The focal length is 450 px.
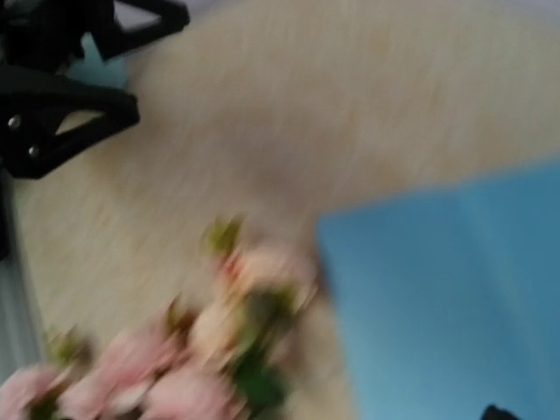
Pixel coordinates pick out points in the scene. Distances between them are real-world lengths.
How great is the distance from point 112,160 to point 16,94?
362mm

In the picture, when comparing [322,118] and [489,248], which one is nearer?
[489,248]

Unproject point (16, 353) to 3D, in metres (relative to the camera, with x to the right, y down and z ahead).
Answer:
(-0.268, 0.147, 0.411)

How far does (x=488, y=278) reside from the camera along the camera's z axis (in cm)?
31.9

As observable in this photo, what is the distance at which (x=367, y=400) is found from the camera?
297 millimetres

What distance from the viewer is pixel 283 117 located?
0.488 meters

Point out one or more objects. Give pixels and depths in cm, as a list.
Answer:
- paper (454, 297): 32.0 cm

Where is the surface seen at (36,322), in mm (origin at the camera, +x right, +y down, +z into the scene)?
(-251, 118, 427)

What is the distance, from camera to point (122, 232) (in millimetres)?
460

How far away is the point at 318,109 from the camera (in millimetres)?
480

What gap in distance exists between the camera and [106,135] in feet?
0.715

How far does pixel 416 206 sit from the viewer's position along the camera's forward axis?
375 mm

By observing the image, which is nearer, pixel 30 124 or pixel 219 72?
pixel 30 124

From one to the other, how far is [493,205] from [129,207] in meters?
0.367

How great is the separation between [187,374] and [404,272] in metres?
0.181

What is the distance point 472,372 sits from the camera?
0.286 meters

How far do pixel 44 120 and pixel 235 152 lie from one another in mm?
271
